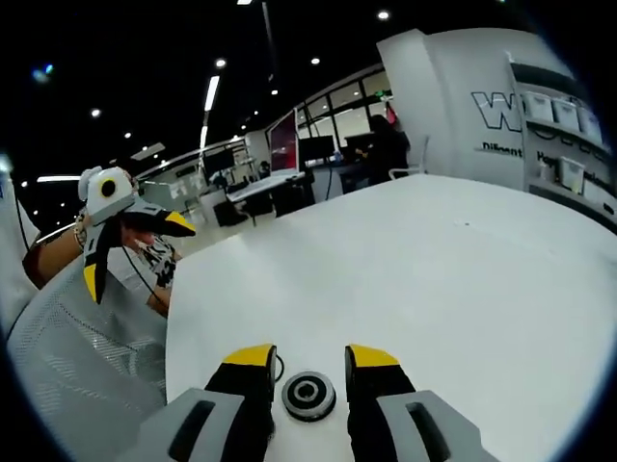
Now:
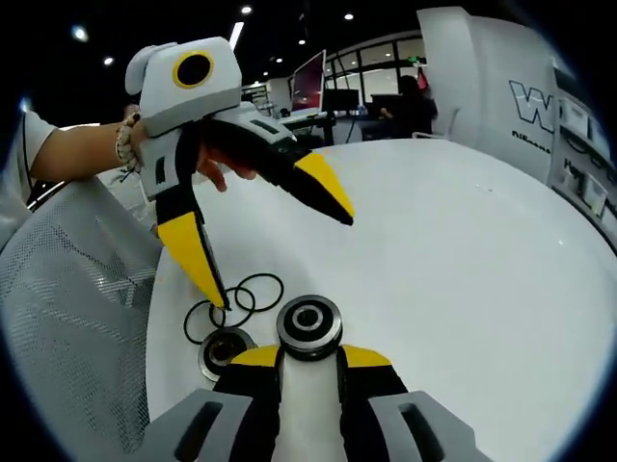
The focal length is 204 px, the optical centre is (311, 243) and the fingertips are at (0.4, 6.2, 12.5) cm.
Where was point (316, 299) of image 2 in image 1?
[312, 375]
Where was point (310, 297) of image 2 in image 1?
[308, 374]
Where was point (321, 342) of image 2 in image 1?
[318, 408]
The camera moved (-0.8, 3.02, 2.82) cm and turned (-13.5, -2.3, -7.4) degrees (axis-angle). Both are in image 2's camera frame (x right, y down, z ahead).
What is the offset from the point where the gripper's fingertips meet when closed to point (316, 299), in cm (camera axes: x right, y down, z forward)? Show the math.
Same point in image 1: (312, 375)
Lens distortion: too large to triangulate
Depth by eye ~ 13.2 cm
Right of the camera = (x - centre x) * depth / focal length = (316 - 311) * 13.2 / 204 = 0.3 cm
Down from the camera = (y - centre y) * depth / focal length = (299 - 243) * 13.2 / 204 = 3.6 cm
Offset = (right, down, depth) - fingertips = (0.3, 3.6, 13.2) - (0.4, 6.2, 12.5) = (-0.1, -2.6, 0.7) cm
Between the fingers? no
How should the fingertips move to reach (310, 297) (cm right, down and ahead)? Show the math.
Same point in image 1: (308, 374)
Lens distortion: too large to triangulate
Depth by eye ~ 13.3 cm
Right of the camera = (x - centre x) * depth / focal length = (310 - 311) * 13.3 / 204 = -0.1 cm
Down from the camera = (y - centre y) * depth / focal length = (297 - 243) * 13.3 / 204 = 3.5 cm
Offset = (right, down, depth) - fingertips = (-0.1, 3.5, 13.3) - (0.4, 6.2, 12.5) = (-0.5, -2.7, 0.8) cm
Between the fingers? no
